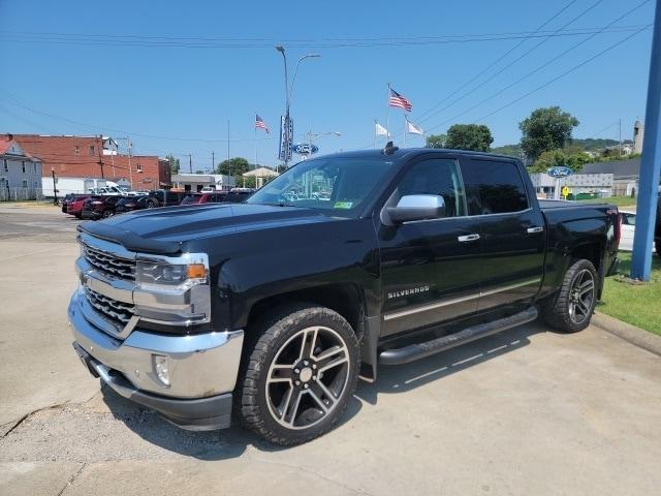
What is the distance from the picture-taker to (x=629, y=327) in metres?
5.76

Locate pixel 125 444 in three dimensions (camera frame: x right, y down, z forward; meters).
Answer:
(-1.32, 1.27, 3.29)

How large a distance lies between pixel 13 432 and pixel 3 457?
336mm

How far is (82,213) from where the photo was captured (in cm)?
3047

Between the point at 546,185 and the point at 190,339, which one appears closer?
the point at 190,339

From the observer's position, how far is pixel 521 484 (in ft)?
9.59

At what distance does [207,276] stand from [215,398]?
68 cm

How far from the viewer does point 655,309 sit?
6387 millimetres

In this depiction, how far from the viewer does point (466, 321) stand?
4.48m

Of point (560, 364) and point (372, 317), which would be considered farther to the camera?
point (560, 364)

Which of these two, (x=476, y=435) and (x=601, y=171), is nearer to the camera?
(x=476, y=435)

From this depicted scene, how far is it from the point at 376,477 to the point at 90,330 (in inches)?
79.4

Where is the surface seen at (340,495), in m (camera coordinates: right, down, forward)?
(0.05, 1.35, 2.80)

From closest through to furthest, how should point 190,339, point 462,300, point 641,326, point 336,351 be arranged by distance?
point 190,339 → point 336,351 → point 462,300 → point 641,326

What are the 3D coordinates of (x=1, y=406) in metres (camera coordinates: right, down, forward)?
(-2.45, 1.18, 3.81)

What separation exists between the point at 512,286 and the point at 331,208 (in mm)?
2011

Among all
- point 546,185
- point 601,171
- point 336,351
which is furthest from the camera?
point 601,171

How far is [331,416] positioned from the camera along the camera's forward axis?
3.41m

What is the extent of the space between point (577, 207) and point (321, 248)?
3735 mm

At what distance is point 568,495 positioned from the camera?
2814 millimetres

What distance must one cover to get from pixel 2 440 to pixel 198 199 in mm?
21461

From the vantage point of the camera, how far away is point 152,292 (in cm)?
280

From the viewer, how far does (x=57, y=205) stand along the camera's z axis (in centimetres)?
5262
